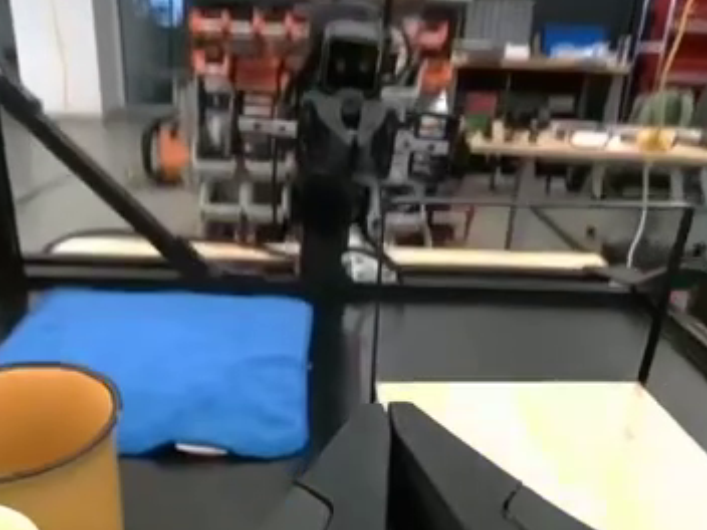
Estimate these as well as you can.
**What is the yellow mug at pixel (3,438)'s position relative to the fingertips, in the tool frame (millimeters)? Format: JSON Count right and up and forward as positive.**
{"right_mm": -189, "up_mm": -135, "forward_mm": 220}

